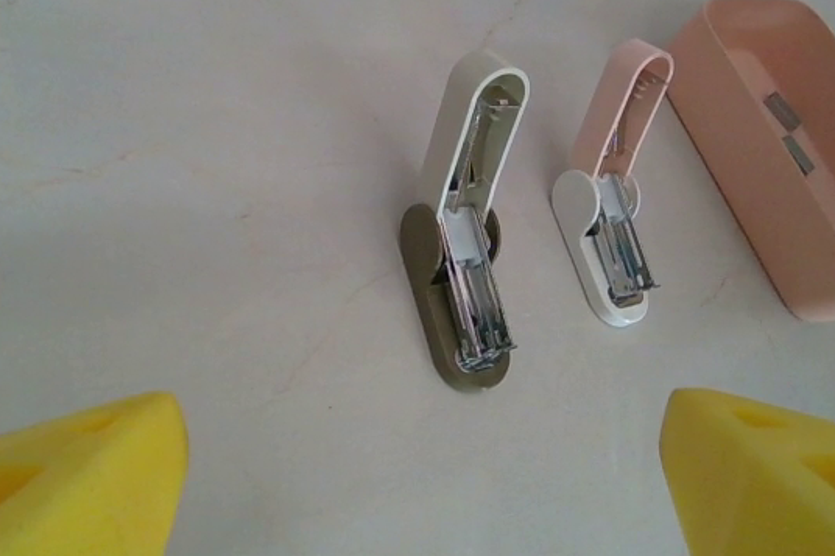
- Find which of the pink tray near 740,203 and the olive stapler near 463,242 is closer to the robot's fingertips.
- The olive stapler.
